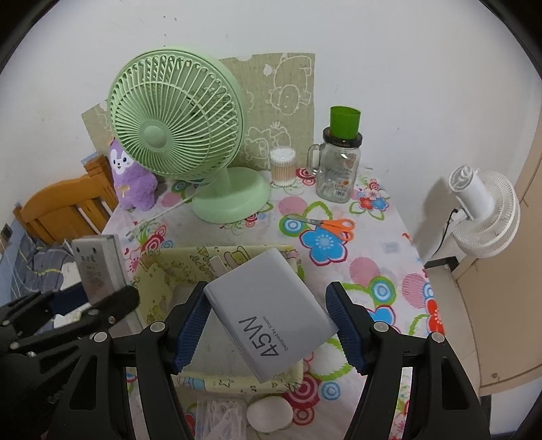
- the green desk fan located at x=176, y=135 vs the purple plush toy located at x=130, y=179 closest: The green desk fan
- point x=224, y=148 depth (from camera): 258 millimetres
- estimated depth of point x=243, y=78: 346 millimetres
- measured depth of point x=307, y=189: 452 millimetres
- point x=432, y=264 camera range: 1024 millimetres
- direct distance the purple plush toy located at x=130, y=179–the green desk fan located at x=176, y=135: 275 millimetres
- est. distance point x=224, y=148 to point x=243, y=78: 226 millimetres
